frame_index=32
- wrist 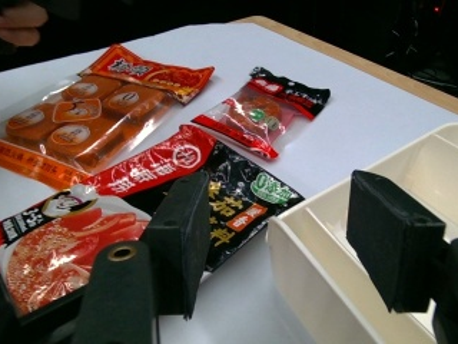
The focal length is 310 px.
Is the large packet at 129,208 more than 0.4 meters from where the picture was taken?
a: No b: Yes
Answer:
a
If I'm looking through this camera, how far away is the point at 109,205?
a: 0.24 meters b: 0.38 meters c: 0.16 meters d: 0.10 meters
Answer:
a
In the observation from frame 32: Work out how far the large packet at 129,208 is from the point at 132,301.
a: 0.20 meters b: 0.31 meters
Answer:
a
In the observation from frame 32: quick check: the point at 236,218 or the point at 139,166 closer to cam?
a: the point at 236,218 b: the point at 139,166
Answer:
a
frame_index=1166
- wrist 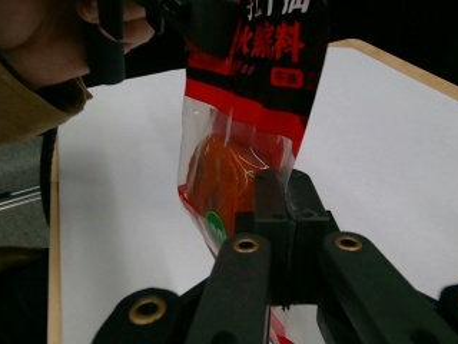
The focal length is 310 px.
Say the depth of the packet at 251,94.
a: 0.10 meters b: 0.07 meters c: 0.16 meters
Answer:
a
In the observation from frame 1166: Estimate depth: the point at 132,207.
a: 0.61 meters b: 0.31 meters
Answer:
b
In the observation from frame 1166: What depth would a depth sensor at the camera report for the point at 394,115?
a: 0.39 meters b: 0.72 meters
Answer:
a
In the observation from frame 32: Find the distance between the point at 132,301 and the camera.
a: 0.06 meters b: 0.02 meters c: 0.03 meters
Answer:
a
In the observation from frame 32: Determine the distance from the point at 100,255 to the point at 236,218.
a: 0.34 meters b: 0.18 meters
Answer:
b
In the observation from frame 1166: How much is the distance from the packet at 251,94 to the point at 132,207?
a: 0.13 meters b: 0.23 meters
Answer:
b
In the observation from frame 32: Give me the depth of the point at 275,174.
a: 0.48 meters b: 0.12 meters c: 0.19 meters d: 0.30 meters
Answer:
d
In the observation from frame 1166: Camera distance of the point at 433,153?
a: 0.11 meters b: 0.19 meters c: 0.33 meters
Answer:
c
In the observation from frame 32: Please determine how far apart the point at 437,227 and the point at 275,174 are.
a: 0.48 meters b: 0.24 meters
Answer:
b
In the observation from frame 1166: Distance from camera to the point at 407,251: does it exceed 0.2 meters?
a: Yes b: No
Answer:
a
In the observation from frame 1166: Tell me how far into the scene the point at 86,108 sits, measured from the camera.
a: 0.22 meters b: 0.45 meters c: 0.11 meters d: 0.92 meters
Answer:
b
